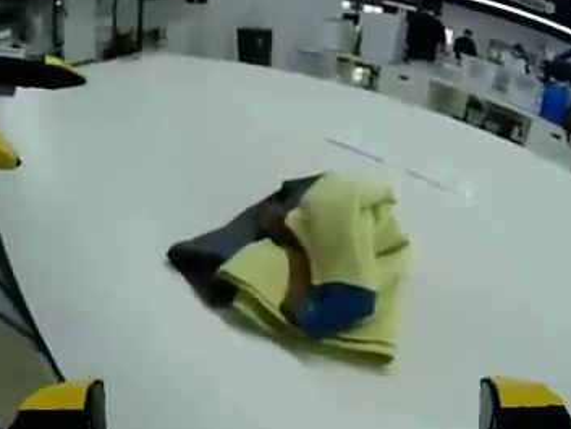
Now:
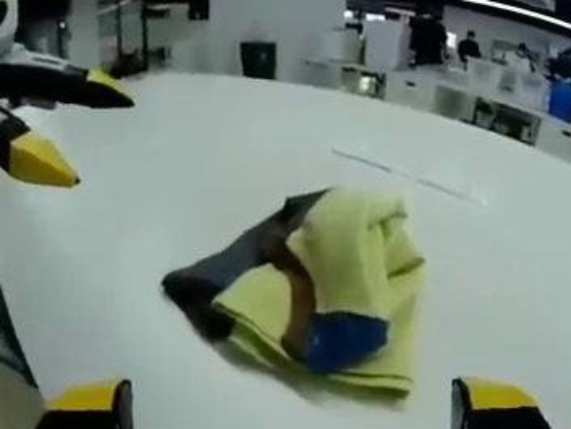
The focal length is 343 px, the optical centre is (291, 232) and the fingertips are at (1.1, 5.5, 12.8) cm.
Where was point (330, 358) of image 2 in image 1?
[323, 324]
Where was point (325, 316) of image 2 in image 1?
[320, 286]
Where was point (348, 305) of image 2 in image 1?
[341, 276]
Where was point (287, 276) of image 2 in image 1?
[285, 251]
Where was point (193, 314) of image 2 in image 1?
[197, 283]
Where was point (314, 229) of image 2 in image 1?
[310, 209]
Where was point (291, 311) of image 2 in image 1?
[289, 282]
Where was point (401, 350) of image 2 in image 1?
[387, 321]
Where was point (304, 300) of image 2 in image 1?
[301, 274]
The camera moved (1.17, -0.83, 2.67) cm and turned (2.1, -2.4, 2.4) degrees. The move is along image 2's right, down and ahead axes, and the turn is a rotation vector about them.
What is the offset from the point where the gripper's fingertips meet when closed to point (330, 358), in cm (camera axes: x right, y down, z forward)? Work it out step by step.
Match in image 1: (323, 324)
Lens distortion: too large to triangulate
Estimated depth: about 21.7 cm
Right of the camera: about 2.6 cm
Down from the camera: about 8.4 cm
From the fingertips = (right, down, depth) - fingertips = (2.6, 8.4, 21.7) - (1.1, 5.5, 12.8) = (1.5, 2.9, 8.9) cm
Between the fingers? no
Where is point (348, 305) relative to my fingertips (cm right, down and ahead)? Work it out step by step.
Match in image 1: (341, 276)
Lens distortion: small
With the camera's turn undone = (341, 276) rotated by (-2.1, 2.4, -2.4) degrees = (358, 287)
Parallax in y = 287 - 305 = -18 px
Pixels from centre = 287 - 232 = 55 px
Depth = (focal length * move down - pixels from centre * move ahead) / parallax = (343 * (-0.83) - 55 * 2.67) / (-18) = (-284.69 - 146.85) / (-18) = -431.54 / (-18) = 24.0 cm
Right of the camera = (x - centre x) * depth / focal length = (348 - 291) * 24.0 / 343 = 4.0 cm
Down from the camera = (y - centre y) * depth / focal length = (305 - 232) * 24.0 / 343 = 5.1 cm
From the fingertips = (right, down, depth) - fingertips = (4.0, 5.1, 24.0) - (1.1, 5.5, 12.8) = (2.9, -0.4, 11.2) cm
Between the fingers? no
